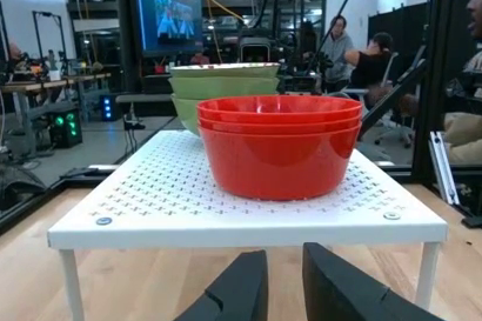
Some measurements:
gripper pushed 0.34 m where it points... still short of the plain red mini bowl at (227, 127)? (Y/N)
Answer:
N.
Does the plain red mini bowl at (227, 127) lie left or right of the jaws?
Answer:
Left.
